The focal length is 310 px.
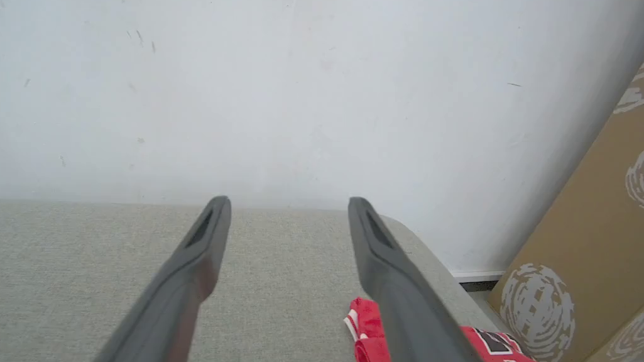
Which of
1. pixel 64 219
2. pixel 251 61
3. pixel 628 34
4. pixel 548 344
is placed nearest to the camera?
pixel 64 219

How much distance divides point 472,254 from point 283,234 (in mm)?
643

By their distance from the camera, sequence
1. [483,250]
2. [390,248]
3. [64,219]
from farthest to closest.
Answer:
[483,250], [64,219], [390,248]

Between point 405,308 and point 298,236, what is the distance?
0.358 m

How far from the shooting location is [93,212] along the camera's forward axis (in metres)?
0.369

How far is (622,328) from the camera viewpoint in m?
0.612

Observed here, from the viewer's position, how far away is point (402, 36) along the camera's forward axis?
512 mm

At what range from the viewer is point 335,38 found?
1.587ft

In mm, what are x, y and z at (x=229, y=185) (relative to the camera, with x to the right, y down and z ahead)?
(-174, 8, 567)

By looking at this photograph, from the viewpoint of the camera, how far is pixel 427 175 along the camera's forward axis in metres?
0.681

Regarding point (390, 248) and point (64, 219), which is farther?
point (64, 219)

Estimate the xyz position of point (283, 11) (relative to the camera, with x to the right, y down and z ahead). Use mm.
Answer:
(-58, -252, 441)

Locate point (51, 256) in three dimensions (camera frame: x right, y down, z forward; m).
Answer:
(-0.276, 0.078, 0.286)

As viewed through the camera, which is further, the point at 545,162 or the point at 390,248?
the point at 545,162

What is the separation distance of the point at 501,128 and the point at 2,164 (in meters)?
0.921

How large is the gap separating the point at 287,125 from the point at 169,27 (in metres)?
0.236

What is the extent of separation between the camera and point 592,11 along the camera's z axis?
0.585 metres

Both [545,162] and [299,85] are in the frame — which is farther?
[545,162]

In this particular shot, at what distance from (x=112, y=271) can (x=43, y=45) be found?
34.3 centimetres

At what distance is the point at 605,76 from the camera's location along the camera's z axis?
671 mm

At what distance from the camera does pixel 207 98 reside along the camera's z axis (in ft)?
1.560

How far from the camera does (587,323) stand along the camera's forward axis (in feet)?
2.183

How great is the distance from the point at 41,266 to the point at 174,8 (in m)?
0.357
